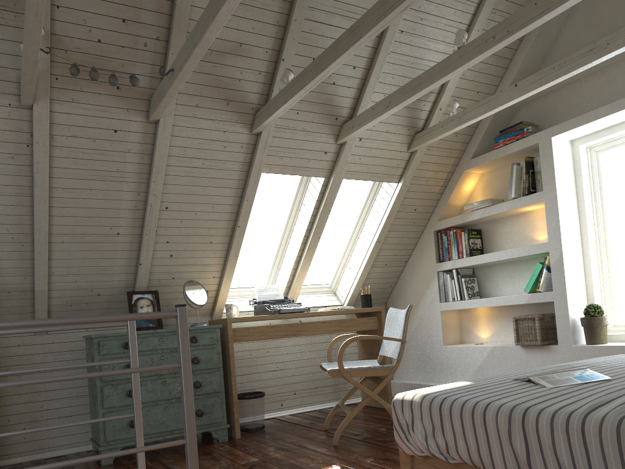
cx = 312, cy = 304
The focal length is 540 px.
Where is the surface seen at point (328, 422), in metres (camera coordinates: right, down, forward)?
(0.10, 0.79, 3.60)

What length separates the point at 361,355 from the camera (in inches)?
177

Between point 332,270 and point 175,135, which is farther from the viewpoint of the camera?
point 332,270

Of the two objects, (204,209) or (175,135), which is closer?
(175,135)

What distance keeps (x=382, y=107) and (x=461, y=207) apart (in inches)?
60.7

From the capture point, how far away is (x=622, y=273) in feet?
11.2

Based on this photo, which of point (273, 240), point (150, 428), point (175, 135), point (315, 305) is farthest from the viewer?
point (315, 305)

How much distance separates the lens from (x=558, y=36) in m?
3.54

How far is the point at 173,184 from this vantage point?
3.21 meters

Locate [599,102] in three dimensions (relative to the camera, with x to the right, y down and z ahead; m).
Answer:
(1.78, -1.25, 3.33)

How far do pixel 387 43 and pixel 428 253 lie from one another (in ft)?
5.86

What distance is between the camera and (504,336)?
13.3ft

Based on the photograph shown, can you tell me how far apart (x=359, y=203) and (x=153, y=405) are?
2.21 metres

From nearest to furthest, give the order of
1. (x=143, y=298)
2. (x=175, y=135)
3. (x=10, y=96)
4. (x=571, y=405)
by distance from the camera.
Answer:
(x=571, y=405)
(x=10, y=96)
(x=175, y=135)
(x=143, y=298)

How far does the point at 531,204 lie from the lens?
3578mm

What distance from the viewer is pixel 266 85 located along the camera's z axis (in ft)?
9.93

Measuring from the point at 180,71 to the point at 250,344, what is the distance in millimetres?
2311

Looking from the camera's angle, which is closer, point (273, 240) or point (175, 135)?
point (175, 135)

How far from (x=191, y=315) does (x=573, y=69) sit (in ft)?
9.41

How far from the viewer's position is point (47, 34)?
2392 mm

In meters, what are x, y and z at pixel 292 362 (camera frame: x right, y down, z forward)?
(-0.16, 0.48, 4.42)

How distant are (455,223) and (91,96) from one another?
2.69m

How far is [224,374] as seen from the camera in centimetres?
367
